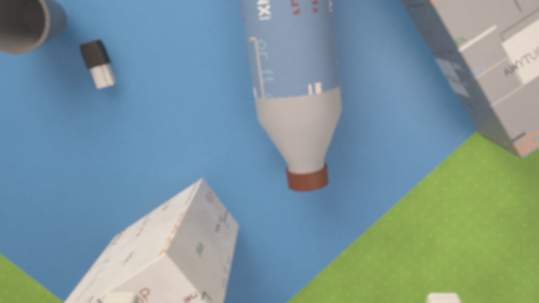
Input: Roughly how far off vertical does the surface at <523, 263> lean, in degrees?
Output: 90°
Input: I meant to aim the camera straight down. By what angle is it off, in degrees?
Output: 16°
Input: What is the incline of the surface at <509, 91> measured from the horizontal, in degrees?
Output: 0°
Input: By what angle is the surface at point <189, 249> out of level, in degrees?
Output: 90°
